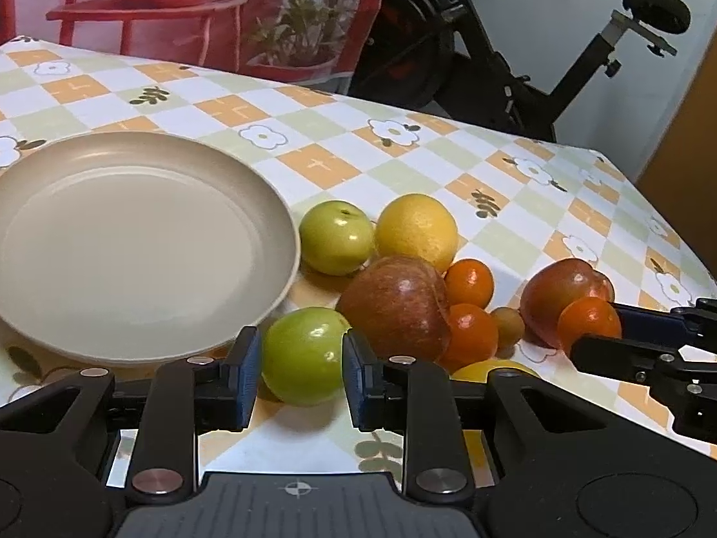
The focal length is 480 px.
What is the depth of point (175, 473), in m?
0.062
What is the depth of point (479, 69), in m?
1.281
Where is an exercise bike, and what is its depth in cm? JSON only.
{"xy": [411, 64], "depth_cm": 141.5}
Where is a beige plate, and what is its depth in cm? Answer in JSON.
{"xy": [113, 247], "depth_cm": 27.4}
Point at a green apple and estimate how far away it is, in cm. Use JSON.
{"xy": [335, 233], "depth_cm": 28.8}
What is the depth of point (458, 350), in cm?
25.8
